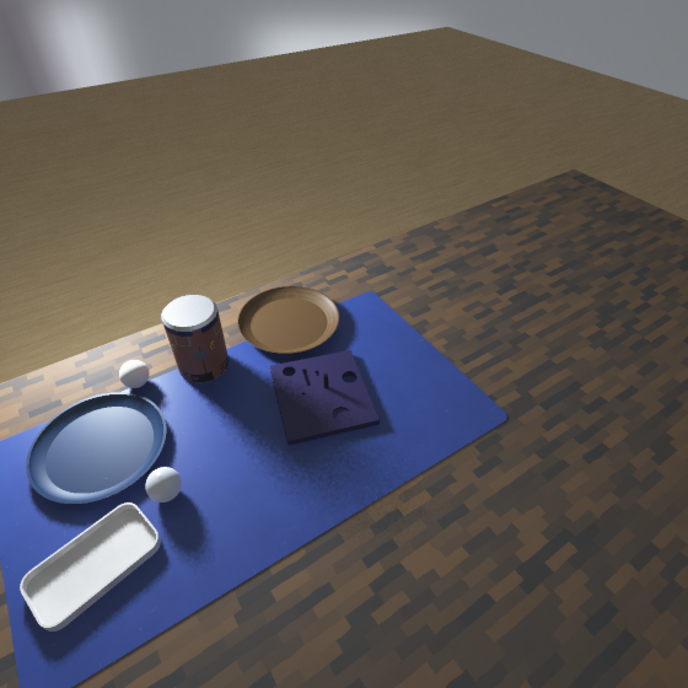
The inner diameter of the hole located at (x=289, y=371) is 2 centimetres.
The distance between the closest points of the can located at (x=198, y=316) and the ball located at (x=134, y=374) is 4 centimetres.
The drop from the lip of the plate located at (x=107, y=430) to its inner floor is 1 centimetre.
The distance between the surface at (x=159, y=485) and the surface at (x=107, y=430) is 15 centimetres.
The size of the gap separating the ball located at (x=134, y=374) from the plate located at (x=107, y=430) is 1 centimetre.
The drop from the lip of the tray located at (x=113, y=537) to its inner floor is 1 centimetre.
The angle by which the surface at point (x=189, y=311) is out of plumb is 90°.
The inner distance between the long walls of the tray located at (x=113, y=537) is 7 centimetres.
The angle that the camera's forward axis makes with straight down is 45°.
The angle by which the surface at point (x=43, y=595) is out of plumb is 90°.
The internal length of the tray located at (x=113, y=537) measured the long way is 13 centimetres.
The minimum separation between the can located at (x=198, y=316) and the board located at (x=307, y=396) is 6 centimetres.
